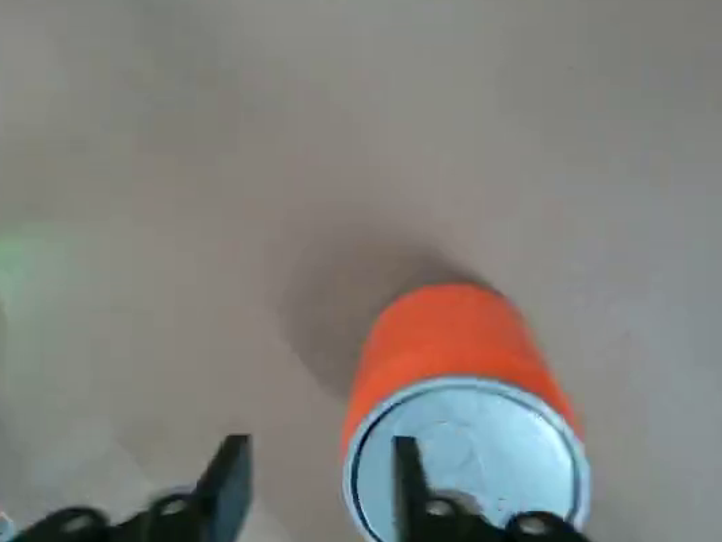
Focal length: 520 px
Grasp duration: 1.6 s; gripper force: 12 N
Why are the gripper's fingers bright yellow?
The gripper's fingers are actually black, not yellow.
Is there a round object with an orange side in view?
Yes, there is a round object with an orange side.
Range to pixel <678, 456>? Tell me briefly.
The depth at pixel <678, 456> is 52.2 cm.
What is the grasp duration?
The grasp duration is 1.6 s.
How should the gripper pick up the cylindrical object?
Grip it gently around its sides.
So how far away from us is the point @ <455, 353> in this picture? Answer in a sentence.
The picture puts the point @ <455, 353> at a depth of 35.0 cm.
